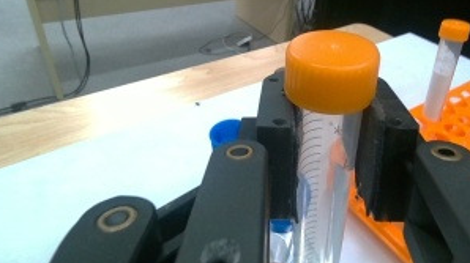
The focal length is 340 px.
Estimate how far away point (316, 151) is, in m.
0.088
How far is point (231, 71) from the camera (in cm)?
45.8
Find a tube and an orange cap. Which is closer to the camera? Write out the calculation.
Tube: pixel (455, 29), depth ~ 25.7 cm
Orange cap: pixel (327, 92), depth ~ 7.8 cm
Depths: 7.8 < 25.7
Closer to the camera: orange cap
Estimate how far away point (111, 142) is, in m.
0.298
